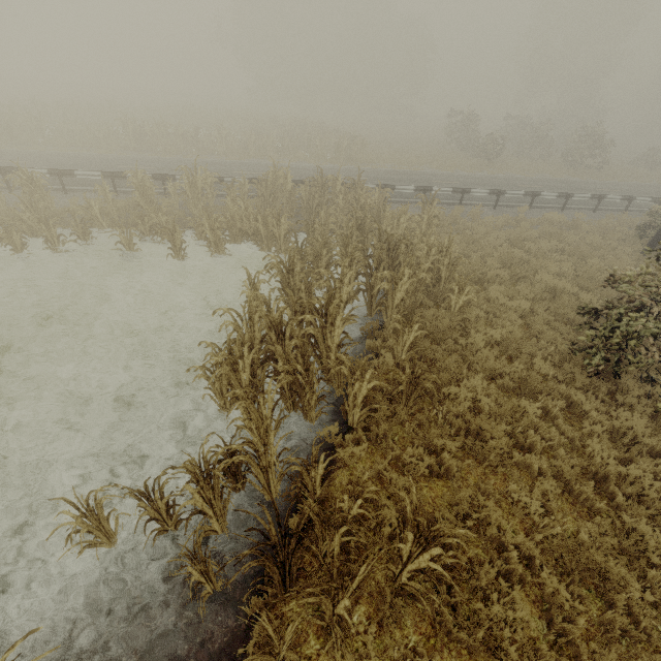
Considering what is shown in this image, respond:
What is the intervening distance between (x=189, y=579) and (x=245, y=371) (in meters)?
2.87

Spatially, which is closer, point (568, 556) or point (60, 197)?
point (568, 556)

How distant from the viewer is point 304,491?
182 inches

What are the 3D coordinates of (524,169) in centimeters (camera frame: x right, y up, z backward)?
(1586, 1315, -2706)

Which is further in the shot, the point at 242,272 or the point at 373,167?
the point at 373,167

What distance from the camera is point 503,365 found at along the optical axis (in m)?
7.28

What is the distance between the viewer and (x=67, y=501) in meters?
3.71

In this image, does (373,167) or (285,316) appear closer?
(285,316)

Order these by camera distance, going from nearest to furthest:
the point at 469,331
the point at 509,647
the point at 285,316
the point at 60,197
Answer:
the point at 509,647 → the point at 469,331 → the point at 285,316 → the point at 60,197

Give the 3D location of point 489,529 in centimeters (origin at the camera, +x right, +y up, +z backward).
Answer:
(218, -274, -455)

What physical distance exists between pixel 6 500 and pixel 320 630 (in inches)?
197

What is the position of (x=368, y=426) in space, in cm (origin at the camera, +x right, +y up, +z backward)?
(68, -173, -599)

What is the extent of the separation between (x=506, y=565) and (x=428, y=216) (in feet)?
31.6

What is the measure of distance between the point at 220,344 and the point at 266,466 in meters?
4.30

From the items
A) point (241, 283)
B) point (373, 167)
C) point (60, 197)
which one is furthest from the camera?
point (373, 167)

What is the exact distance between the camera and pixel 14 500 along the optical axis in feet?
16.4

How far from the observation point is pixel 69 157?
1811cm

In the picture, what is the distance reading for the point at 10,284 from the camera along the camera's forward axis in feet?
32.2

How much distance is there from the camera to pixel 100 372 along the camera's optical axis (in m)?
7.30
